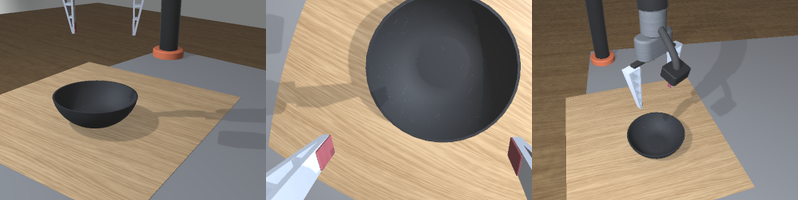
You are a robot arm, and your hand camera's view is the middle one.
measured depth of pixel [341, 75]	27.1 centimeters.
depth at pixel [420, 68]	24.6 centimeters.
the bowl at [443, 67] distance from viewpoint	24.0 centimeters.
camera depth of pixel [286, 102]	30.3 centimeters.
